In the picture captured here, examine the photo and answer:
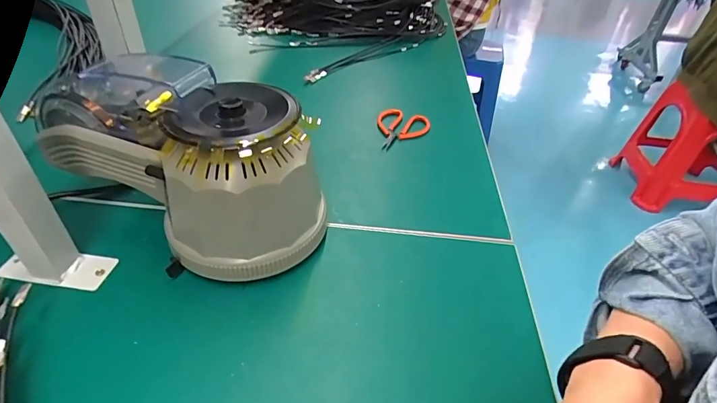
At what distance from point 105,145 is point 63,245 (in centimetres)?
9.8

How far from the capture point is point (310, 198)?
409 millimetres

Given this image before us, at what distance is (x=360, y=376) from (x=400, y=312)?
0.070 metres

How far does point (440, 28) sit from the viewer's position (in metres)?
1.034

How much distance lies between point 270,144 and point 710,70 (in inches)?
73.15

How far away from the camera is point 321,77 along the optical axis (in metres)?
0.773

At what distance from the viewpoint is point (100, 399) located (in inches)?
12.11

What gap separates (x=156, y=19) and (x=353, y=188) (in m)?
1.044

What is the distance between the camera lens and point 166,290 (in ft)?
1.238

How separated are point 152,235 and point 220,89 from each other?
17.4cm

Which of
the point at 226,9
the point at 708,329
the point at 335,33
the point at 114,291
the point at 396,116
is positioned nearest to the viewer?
the point at 708,329

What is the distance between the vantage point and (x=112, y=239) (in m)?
0.427

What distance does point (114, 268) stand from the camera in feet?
1.311

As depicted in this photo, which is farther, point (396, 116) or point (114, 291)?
point (396, 116)

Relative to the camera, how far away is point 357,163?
568 millimetres

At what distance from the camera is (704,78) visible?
150.3 centimetres

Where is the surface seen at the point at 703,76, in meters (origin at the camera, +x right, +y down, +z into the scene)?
(1.316, -0.477, 1.503)

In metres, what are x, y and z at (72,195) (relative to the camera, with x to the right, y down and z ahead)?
(-0.329, -0.007, 0.472)

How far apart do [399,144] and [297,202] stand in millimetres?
262

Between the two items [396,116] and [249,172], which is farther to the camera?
[396,116]

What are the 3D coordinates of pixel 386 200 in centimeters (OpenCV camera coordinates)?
(3.6, -0.1, 51.9)

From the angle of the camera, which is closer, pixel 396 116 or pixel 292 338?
pixel 292 338

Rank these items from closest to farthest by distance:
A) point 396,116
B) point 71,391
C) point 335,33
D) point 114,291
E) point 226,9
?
point 71,391, point 114,291, point 396,116, point 335,33, point 226,9
